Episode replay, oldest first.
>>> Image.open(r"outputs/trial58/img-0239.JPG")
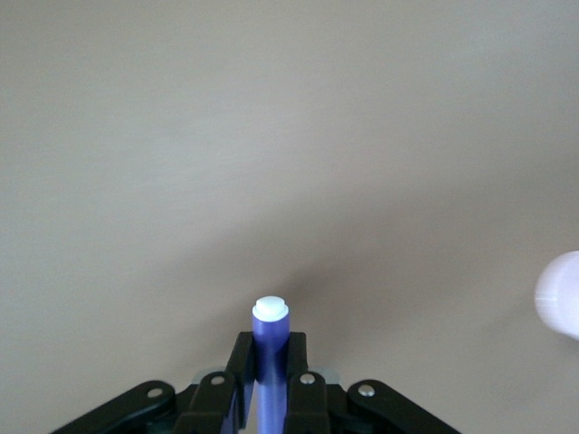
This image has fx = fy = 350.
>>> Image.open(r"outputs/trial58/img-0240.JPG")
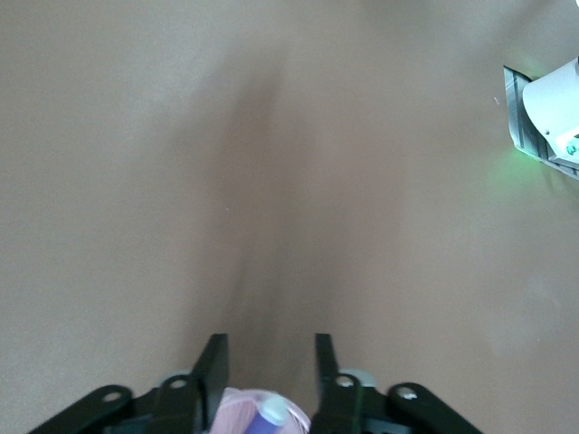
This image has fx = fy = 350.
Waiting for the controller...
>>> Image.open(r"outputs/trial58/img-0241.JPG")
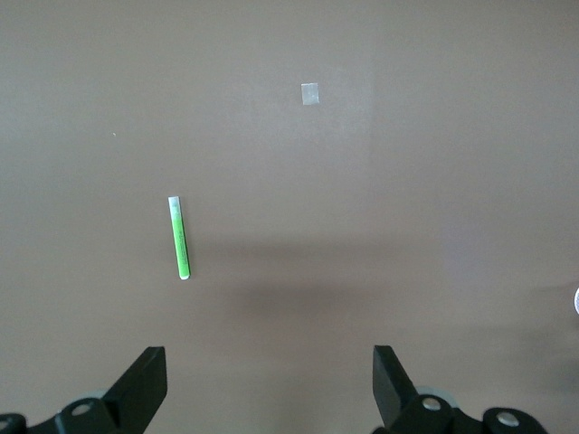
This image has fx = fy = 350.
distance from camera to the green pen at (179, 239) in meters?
0.544
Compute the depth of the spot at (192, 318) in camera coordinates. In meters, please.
0.576
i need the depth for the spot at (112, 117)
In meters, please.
0.529
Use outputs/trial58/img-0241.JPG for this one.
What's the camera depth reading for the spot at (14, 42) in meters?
0.516
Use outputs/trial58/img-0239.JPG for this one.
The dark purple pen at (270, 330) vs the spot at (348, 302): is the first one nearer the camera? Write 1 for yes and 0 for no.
1
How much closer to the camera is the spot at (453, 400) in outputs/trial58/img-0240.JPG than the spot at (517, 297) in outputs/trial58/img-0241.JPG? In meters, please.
0.167
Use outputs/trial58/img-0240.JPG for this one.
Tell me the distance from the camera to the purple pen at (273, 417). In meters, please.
0.202
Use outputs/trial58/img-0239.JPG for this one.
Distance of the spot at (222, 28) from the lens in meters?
0.273
